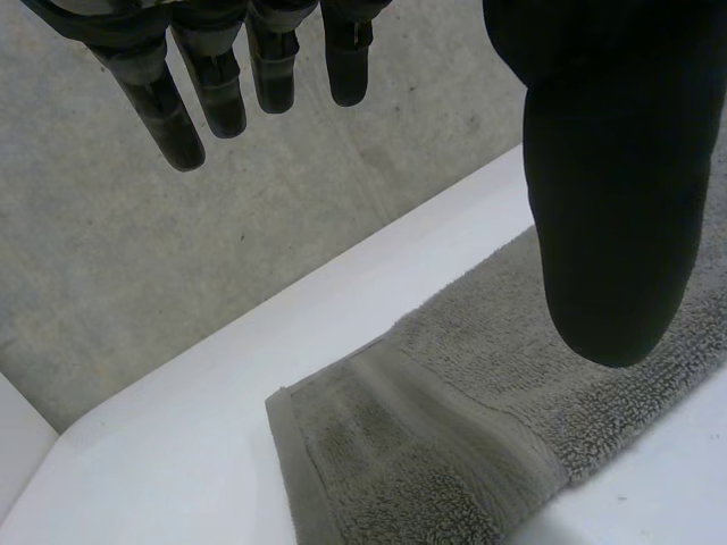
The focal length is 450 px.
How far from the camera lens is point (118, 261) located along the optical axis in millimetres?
613

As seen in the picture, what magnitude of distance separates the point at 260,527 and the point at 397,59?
66.0 cm

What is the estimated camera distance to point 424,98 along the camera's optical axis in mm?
713

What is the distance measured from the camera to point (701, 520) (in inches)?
5.80

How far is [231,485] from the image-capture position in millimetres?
290

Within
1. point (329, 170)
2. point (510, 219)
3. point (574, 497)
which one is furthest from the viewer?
point (329, 170)

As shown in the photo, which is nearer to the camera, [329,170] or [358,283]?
[358,283]

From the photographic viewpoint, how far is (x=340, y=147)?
68.3 centimetres

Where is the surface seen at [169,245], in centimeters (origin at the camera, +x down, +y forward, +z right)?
(-4.3, 63.0, -27.6)

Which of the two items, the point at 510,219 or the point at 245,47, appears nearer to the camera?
the point at 510,219

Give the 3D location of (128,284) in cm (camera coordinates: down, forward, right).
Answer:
(1.1, 62.2, -33.0)

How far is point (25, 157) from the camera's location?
22.01 inches

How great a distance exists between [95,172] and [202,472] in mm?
454

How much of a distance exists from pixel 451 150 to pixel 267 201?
1.037 ft

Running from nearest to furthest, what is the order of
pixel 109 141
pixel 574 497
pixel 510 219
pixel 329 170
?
pixel 574 497 → pixel 510 219 → pixel 109 141 → pixel 329 170

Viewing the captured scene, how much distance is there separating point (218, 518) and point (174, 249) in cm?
45.1

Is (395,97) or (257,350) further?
(395,97)

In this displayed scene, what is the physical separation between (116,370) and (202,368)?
0.19m

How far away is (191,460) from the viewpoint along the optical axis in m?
0.34

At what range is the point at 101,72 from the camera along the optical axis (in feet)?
1.87

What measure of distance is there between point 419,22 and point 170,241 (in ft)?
1.65

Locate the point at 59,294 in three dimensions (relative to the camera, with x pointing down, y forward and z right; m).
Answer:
(0.025, 0.597, -0.412)

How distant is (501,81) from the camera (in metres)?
0.75
